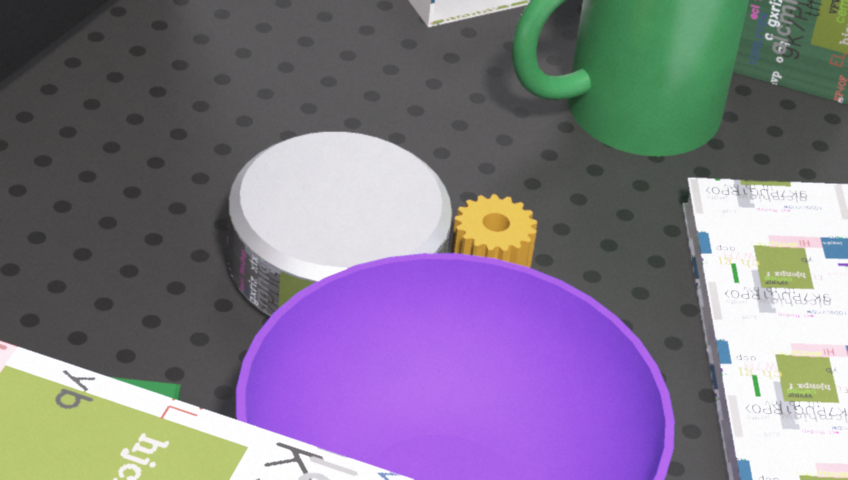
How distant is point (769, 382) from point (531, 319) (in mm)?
93

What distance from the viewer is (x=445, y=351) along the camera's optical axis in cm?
82.1

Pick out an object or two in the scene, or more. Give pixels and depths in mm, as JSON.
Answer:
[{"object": "gear", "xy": [495, 230], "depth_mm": 885}]

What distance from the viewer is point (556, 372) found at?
812 mm

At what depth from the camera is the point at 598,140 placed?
3.099 feet

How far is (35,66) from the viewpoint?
94.9 cm

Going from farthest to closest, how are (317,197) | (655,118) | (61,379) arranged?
(655,118), (317,197), (61,379)

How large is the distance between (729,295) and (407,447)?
5.72 inches

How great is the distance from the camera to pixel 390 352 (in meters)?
0.817

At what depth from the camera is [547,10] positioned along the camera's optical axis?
89.1 cm

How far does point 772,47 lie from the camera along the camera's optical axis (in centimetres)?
96.9

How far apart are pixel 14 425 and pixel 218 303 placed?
12.75 inches

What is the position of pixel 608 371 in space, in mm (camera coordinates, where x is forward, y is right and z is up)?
(798, 66, -47)

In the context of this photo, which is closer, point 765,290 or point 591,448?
point 591,448

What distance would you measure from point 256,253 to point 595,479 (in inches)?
6.00

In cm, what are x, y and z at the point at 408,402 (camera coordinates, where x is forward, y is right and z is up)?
(81.6, -0.6, -5.9)

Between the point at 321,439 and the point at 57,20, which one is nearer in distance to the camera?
the point at 321,439

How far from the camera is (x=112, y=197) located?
0.894 metres
